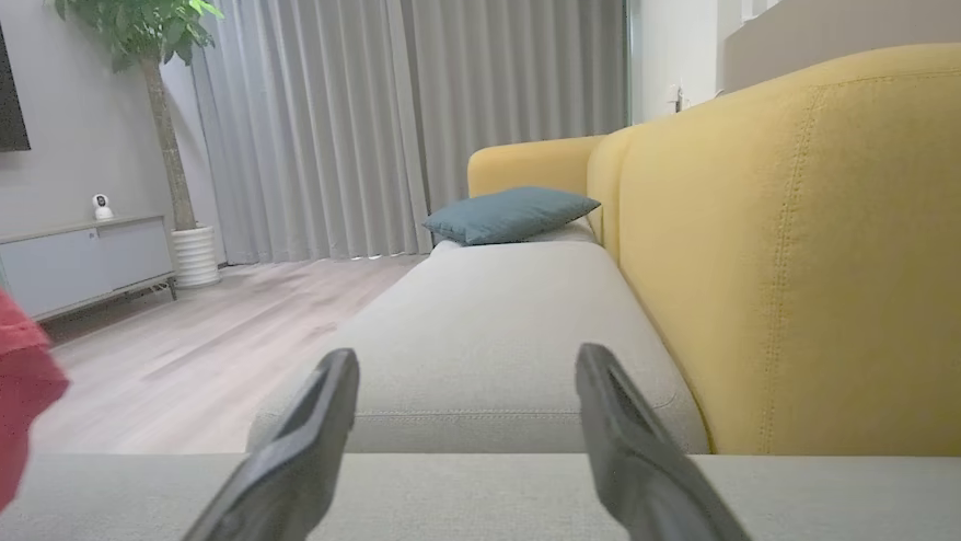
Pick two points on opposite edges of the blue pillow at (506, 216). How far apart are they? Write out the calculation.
Real size ~ 51.6 cm
Edges: (436, 233), (587, 198)
Size in pixels = sqrt((587 - 436)**2 + (233 - 198)**2) = 155 px
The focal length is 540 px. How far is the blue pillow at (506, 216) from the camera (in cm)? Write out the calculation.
Distance = focal length * real size / size in pixels = 540 * 51.6 / 155 = 179.8 cm
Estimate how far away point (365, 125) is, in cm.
373.4
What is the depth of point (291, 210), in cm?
399.7
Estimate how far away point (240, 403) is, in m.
1.56
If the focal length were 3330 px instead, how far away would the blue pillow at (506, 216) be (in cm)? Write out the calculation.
Distance = focal length * real size / size in pixels = 3330 * 51.6 / 155 = 1108.6 cm
